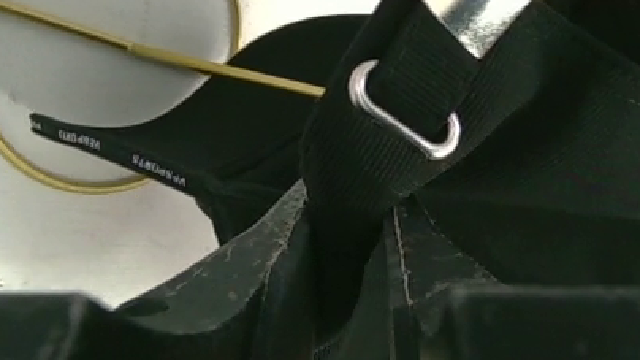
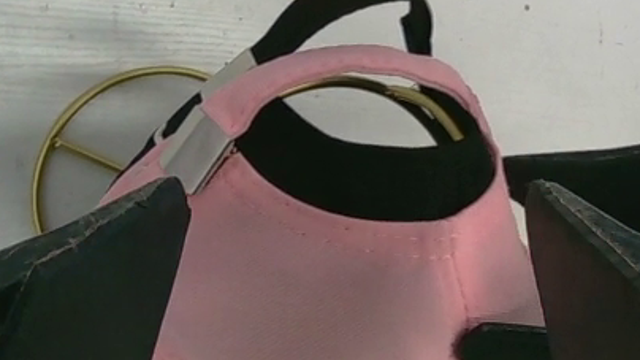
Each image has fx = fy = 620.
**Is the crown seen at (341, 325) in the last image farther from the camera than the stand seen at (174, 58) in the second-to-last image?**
no

